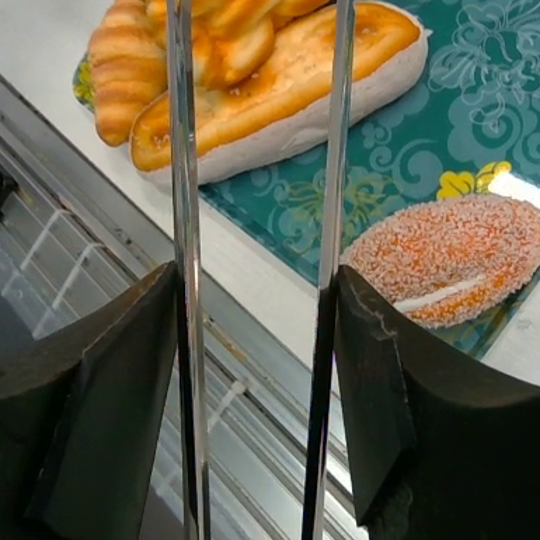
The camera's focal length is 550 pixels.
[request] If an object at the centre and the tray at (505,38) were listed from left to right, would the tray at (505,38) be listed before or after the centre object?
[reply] After.
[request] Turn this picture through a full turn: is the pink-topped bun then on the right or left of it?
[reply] Right.
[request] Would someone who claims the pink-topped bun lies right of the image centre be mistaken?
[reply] No.
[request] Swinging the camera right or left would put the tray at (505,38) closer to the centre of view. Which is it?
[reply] Right.
